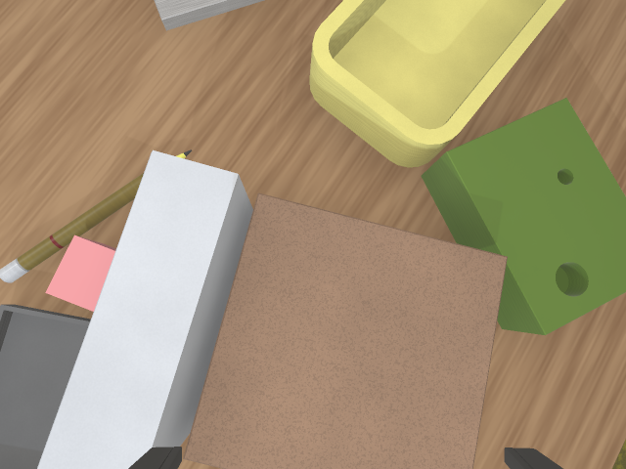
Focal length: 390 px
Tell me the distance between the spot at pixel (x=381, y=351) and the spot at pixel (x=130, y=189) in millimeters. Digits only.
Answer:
171
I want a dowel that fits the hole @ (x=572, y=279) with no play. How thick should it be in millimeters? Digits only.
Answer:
18
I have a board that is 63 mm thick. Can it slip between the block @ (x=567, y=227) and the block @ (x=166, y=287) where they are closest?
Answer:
Yes.
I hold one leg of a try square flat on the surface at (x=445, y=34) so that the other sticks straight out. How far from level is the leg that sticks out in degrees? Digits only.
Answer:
90
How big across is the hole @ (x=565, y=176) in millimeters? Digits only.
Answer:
9
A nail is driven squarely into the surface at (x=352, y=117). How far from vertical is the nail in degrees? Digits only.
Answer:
90
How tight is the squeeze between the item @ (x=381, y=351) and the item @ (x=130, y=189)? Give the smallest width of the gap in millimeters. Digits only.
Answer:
61
